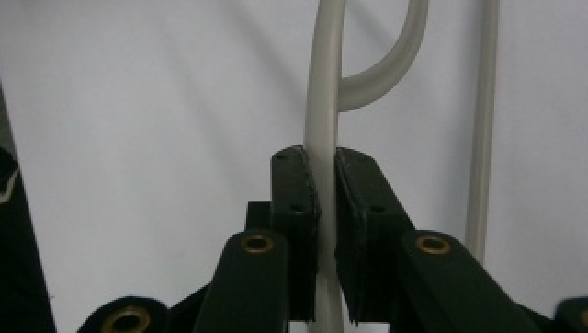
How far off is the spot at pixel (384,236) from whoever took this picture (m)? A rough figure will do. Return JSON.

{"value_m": 0.07}

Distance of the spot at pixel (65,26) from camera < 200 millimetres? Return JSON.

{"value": false}

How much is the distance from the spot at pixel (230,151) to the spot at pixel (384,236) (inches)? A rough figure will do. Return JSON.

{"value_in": 6}

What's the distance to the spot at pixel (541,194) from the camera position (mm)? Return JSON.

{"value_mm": 176}

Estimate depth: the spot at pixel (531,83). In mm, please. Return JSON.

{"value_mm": 194}

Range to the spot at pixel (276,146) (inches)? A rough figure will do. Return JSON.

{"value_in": 8}

